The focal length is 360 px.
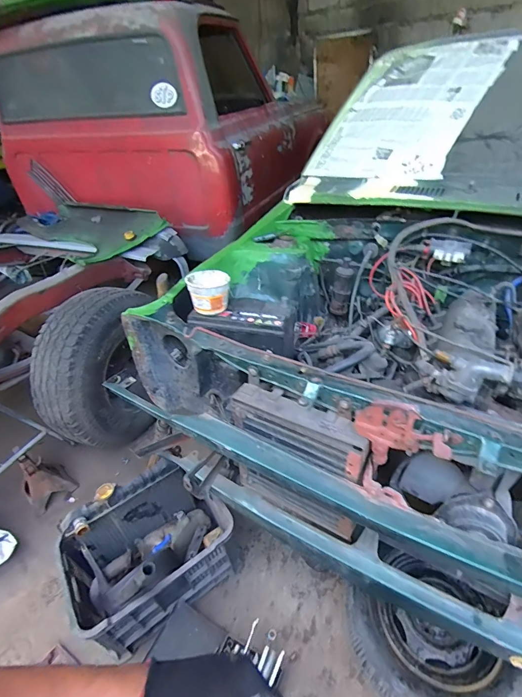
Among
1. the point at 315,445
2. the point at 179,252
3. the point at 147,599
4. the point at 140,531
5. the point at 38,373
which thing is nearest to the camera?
the point at 315,445

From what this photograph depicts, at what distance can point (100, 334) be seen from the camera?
1593 millimetres

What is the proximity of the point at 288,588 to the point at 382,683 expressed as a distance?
421 millimetres

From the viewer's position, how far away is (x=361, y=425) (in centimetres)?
61.7

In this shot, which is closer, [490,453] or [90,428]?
[490,453]

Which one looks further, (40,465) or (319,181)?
(40,465)

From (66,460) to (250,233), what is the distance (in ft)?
5.108

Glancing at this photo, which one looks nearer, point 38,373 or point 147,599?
point 147,599

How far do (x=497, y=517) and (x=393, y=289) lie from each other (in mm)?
553

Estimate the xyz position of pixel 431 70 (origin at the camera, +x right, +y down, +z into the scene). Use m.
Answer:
(0.632, -1.027, 1.342)

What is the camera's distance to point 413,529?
0.587 meters

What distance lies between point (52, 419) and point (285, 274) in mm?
1251

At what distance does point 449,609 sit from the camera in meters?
0.688

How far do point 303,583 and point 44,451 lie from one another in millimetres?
1408

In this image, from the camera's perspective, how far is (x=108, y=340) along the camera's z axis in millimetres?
1630

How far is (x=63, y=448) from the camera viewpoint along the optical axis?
188.7 cm

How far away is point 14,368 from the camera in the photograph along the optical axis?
5.595 feet

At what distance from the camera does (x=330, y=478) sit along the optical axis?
2.125 ft

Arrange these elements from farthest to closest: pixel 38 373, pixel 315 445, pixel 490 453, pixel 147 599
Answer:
pixel 38 373 > pixel 147 599 > pixel 315 445 > pixel 490 453

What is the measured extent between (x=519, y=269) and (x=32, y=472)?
2071mm

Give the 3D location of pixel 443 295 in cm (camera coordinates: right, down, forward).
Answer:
(57.3, -16.7, 112.7)

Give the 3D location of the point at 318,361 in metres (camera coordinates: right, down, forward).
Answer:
(0.159, 0.036, 0.988)

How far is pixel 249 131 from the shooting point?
93.06 inches
